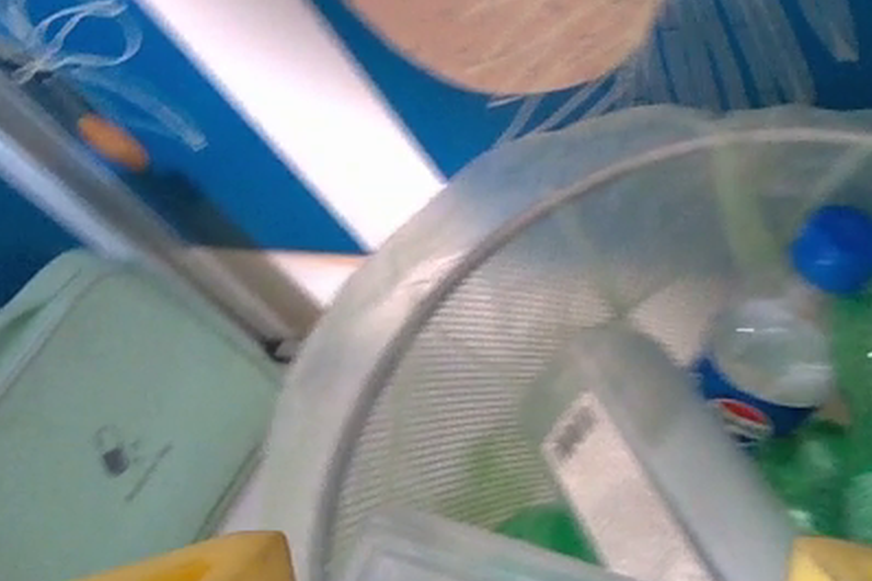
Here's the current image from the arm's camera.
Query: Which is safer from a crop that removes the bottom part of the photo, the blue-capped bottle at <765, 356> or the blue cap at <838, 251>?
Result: the blue cap
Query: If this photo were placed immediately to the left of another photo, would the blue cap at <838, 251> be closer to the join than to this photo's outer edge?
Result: yes
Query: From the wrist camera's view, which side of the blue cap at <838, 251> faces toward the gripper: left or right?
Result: left
